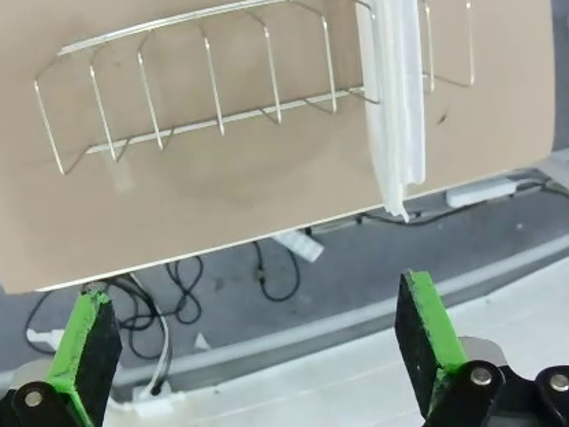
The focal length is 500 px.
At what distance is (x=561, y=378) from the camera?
0.09m

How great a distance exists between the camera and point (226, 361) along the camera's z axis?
178.7 centimetres

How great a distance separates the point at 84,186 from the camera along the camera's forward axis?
1.381 feet

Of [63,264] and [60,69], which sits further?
[63,264]

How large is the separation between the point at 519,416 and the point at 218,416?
1.78 metres

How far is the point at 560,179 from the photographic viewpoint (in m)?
0.95

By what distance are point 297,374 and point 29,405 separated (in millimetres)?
1810

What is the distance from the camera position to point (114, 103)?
39.6cm

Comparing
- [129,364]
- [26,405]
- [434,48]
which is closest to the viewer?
[26,405]

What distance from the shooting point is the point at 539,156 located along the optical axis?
0.49 metres

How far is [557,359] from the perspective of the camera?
5.068 feet

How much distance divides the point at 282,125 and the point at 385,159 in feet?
0.39

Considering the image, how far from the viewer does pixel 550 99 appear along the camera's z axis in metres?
0.47

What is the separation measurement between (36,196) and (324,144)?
0.27 m

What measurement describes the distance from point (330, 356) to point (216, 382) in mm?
446

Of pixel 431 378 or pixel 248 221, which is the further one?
pixel 248 221

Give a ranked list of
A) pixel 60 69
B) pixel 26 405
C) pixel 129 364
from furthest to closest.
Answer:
pixel 129 364, pixel 60 69, pixel 26 405

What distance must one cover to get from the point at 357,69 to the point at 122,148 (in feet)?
0.71

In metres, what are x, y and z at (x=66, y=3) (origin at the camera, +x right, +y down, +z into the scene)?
(-0.180, -0.171, 0.355)

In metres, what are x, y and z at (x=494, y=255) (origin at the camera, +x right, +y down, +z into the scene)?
(0.815, 0.169, 1.811)

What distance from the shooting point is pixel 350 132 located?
44.4cm

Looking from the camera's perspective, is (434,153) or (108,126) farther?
(434,153)

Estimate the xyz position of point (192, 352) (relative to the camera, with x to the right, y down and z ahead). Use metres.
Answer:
(-0.336, 0.513, 1.758)
